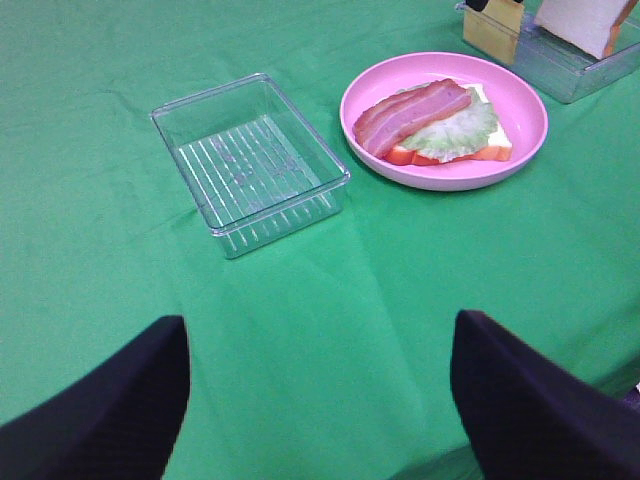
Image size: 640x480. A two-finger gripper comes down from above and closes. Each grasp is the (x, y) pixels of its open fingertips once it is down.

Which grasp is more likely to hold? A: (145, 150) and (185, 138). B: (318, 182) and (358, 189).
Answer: B

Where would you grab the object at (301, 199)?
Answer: [[283, 152], [330, 139]]

